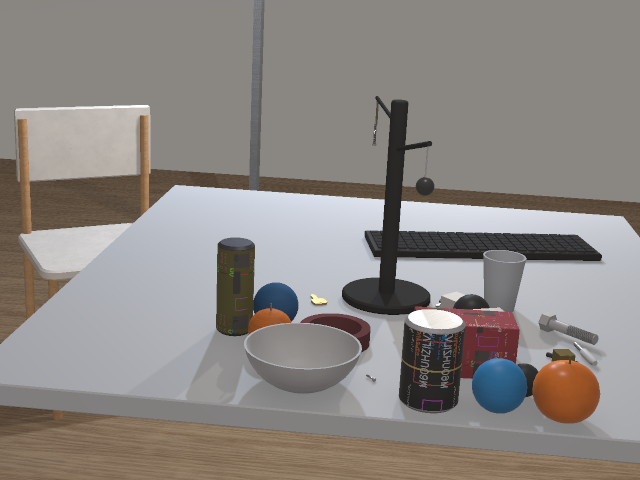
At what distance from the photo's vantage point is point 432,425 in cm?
113.2

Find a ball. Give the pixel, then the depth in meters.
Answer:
(277, 299), 1.360 meters

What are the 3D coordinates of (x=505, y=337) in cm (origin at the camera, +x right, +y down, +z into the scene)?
(24.2, 12.7, 123.8)

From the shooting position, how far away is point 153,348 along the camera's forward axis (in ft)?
4.276

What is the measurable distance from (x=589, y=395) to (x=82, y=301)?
771 mm

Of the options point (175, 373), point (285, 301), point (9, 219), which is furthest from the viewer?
point (9, 219)

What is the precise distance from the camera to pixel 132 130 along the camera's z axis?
3045 mm

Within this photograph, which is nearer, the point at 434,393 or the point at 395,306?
the point at 434,393

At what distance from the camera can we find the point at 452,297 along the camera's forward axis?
4.777 feet

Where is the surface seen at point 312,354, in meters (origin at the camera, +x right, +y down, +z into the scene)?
(-0.010, 0.153, 1.267)

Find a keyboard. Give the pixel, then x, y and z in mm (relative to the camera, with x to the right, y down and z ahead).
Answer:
[484, 242], at (315, 5, 1816)

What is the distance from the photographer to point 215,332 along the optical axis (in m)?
1.368

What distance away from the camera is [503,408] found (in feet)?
3.733

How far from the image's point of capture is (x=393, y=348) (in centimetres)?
134.3

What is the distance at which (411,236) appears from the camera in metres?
1.836

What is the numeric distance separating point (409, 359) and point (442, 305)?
32.9 centimetres

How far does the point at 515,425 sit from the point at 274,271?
24.42 inches

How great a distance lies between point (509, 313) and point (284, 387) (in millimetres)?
335

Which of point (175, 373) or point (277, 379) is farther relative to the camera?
point (175, 373)
